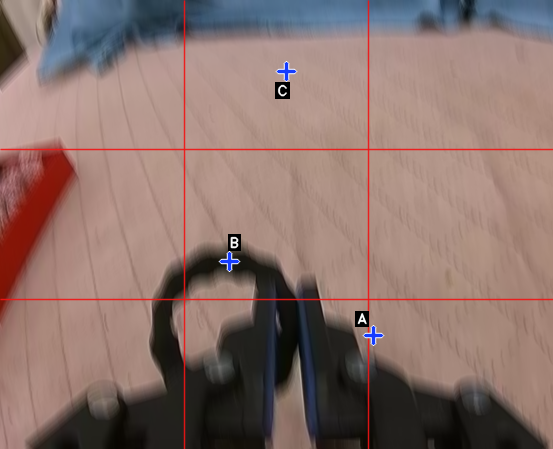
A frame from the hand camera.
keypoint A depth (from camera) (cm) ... 18
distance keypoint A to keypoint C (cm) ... 29
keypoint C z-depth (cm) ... 36
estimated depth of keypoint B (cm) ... 13
